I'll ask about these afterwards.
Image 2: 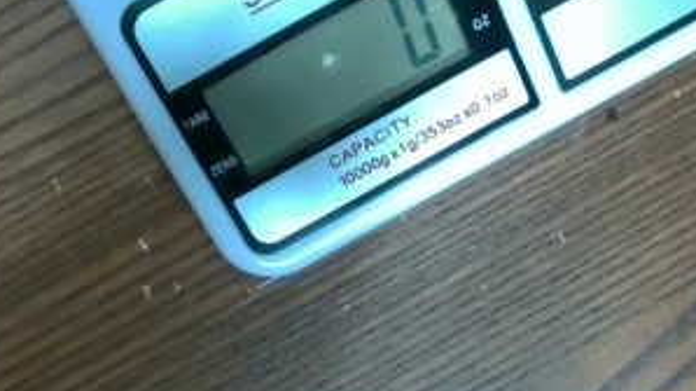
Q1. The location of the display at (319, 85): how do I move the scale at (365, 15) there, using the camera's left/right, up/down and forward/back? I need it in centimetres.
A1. Left 0.9 cm; down 1.3 cm; forward 0.3 cm

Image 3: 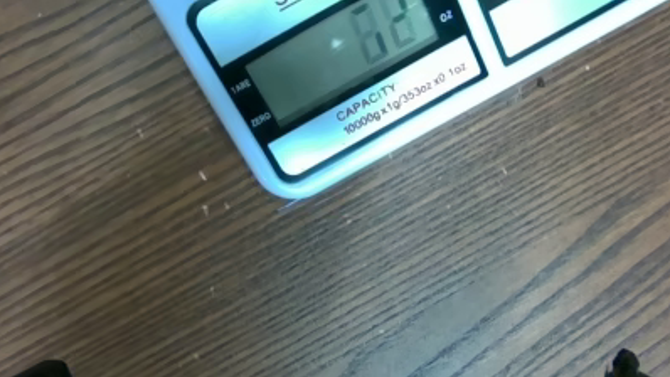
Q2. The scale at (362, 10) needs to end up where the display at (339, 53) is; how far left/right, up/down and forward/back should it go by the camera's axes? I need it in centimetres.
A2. Left 0.6 cm; down 1.1 cm; forward 0.3 cm

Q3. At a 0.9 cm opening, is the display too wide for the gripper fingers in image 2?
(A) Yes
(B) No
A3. A

